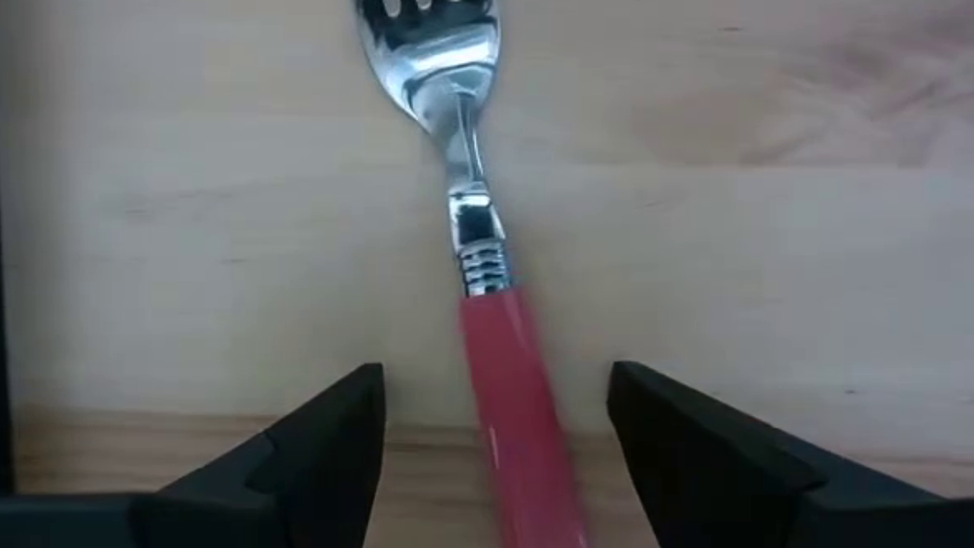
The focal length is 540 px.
How far across, left or right, is the fork near (487, 305) from the jaws (inches)? 0.1 in left
Estimate how far the red handle near (515, 438) sits to the left or right of the gripper tips. Use inches. 0.1 in right
From the gripper's perspective, how far above or below its aim is the fork near (487, 305) (inches)? 0.7 in up
Tell me the distance from the viewpoint to the fork near (487, 305). Use inches. about 4.1 in
